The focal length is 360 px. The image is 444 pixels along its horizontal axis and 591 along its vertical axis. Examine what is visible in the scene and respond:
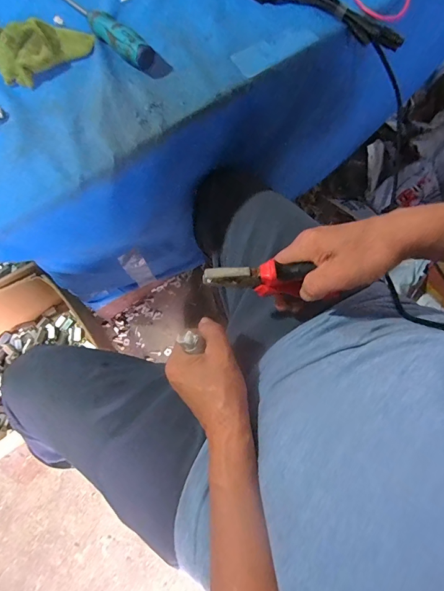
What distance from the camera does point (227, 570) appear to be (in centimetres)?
28.0

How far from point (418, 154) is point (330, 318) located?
810mm

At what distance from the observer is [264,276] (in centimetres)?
34.1

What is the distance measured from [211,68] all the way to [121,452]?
1.505ft

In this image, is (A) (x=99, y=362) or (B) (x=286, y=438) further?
(A) (x=99, y=362)

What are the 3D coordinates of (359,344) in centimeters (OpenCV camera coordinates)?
(12.2, 4.3, 32.3)

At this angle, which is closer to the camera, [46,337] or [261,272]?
[261,272]

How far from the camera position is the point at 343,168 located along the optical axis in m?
1.087

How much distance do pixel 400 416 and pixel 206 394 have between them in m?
0.161

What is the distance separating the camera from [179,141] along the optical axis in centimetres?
44.9

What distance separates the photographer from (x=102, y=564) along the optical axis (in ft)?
2.680

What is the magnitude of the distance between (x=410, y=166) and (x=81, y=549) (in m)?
1.247

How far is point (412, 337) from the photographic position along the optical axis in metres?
0.304

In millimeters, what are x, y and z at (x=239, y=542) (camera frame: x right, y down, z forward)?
(13, 194, 287)

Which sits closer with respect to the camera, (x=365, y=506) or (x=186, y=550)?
(x=365, y=506)

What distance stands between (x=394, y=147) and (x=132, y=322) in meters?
0.842

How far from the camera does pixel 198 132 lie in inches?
18.18

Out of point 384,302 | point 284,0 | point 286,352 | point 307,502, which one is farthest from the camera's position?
point 284,0

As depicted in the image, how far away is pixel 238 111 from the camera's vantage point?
48.4cm

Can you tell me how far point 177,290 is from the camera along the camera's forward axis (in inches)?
39.90

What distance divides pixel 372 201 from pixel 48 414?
3.212ft

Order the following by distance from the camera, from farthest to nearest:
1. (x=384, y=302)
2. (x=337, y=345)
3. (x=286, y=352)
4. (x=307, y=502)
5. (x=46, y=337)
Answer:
(x=46, y=337)
(x=384, y=302)
(x=286, y=352)
(x=337, y=345)
(x=307, y=502)

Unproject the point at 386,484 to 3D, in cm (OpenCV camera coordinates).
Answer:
(10.6, 12.2, 23.8)
